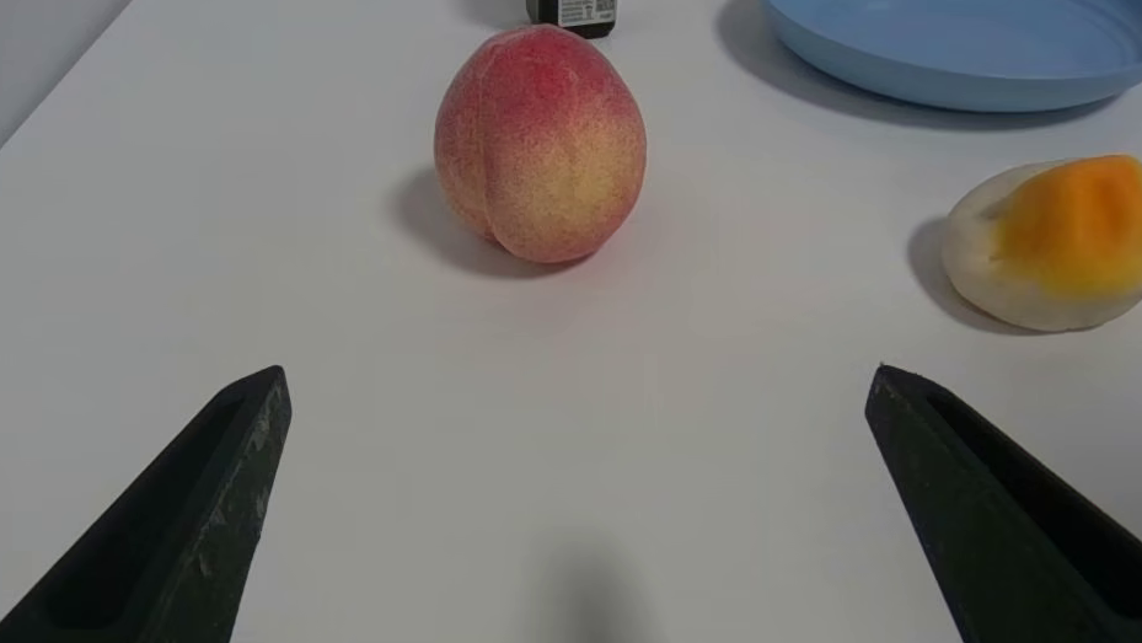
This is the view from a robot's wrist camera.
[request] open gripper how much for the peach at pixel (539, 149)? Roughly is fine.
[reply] 70 mm.
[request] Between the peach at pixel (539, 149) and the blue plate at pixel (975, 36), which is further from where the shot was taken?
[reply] The blue plate.
